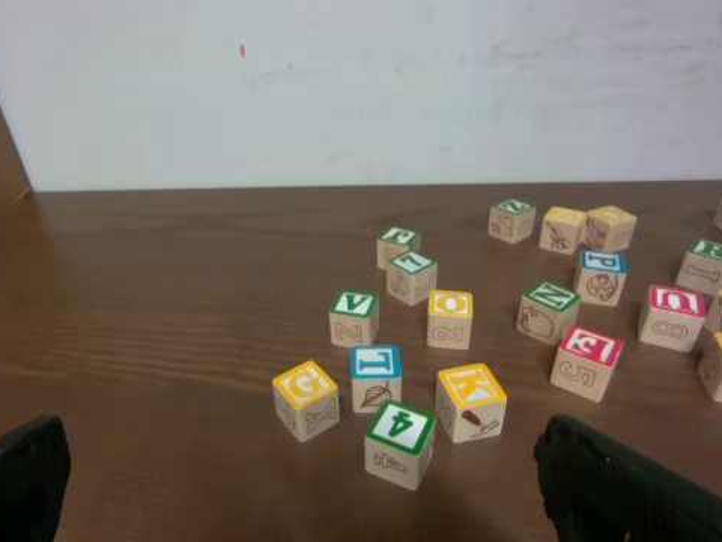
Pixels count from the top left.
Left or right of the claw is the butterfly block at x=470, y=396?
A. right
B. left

A.

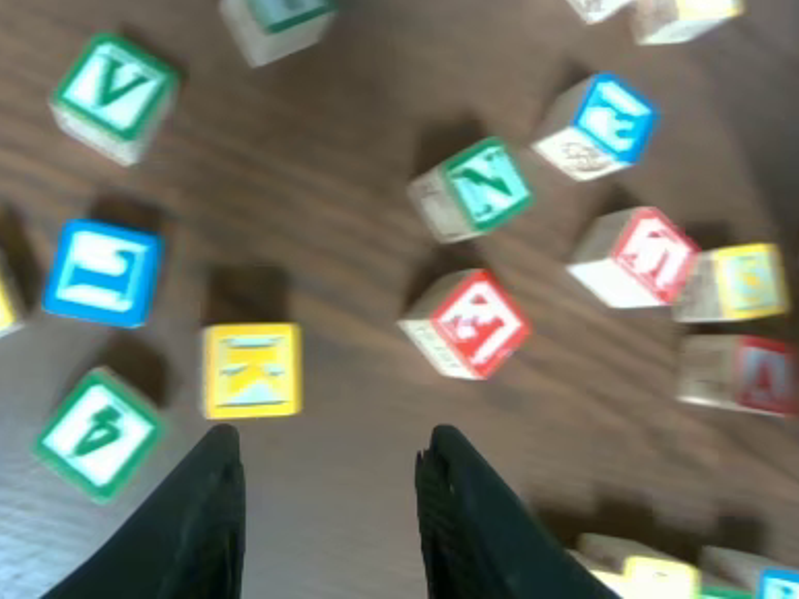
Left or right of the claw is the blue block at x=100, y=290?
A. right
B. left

B.

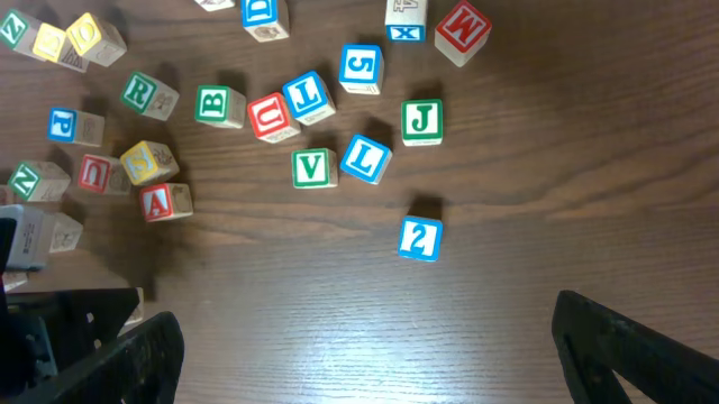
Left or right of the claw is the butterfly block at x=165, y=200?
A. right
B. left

B.

